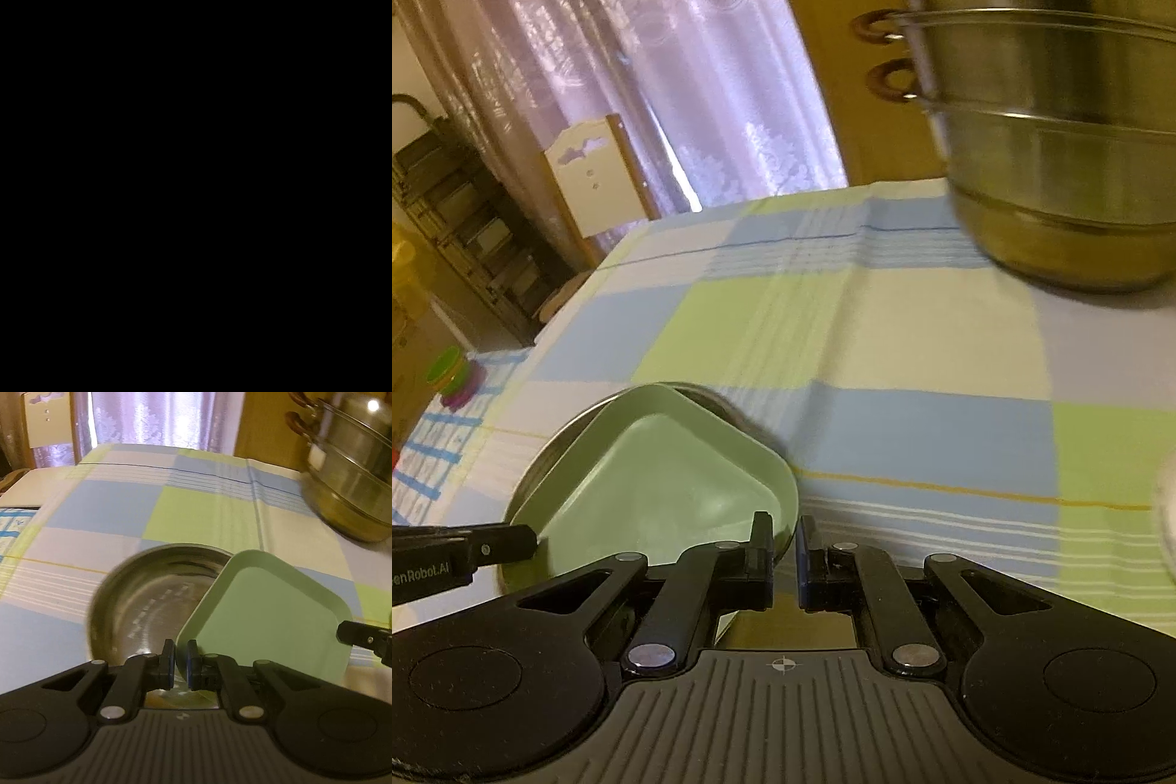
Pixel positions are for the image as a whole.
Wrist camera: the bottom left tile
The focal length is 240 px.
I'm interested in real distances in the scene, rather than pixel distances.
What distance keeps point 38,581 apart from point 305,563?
396mm

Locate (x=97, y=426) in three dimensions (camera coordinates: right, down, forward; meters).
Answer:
(-0.624, -1.057, 1.183)

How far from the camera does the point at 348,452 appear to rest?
0.294 metres

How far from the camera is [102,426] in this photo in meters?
1.193

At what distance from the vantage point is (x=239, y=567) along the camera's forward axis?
0.680 ft

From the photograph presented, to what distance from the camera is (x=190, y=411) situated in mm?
1115

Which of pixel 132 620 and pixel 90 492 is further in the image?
pixel 90 492

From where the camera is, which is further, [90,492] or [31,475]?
[31,475]

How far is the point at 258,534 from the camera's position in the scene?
370mm

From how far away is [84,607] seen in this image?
0.260 m

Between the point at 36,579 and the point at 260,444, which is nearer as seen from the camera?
the point at 36,579

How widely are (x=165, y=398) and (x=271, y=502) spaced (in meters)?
1.172

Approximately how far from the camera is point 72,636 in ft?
0.780

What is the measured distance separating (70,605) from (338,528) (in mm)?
480

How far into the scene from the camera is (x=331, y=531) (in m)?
0.408

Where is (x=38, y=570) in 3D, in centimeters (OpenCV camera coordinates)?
(-22.1, -2.5, 27.9)

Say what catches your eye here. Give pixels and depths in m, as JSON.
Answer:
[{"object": "tall steel steamer pot", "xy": [369, 481], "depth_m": 0.297}, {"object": "checked tablecloth", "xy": [207, 513], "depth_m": 0.387}, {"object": "pale green square plate", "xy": [271, 620], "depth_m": 0.189}, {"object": "shallow steel bowl", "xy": [144, 608], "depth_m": 0.261}]
